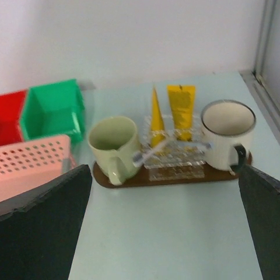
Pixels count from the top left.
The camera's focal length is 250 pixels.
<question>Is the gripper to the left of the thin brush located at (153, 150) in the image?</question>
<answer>no</answer>
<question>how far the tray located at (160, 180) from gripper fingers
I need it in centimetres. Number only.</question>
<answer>31.3</answer>
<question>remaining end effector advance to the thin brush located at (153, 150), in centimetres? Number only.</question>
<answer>15.5</answer>
